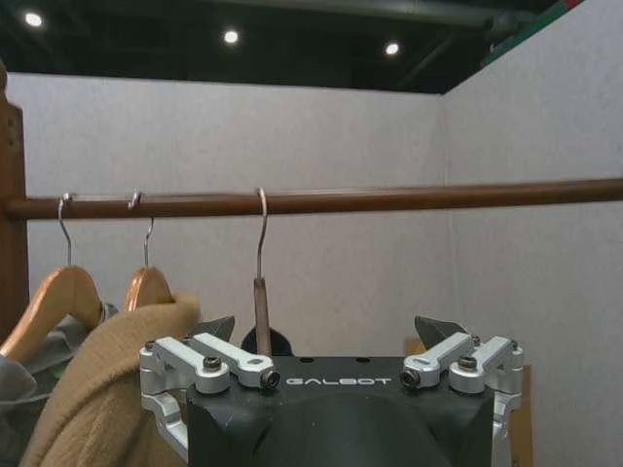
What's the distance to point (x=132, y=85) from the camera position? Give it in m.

1.22

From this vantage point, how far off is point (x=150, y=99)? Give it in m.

1.25

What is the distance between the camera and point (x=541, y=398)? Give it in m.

1.17

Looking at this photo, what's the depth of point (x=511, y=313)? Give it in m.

1.24

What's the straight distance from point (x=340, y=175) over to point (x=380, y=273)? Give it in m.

0.40

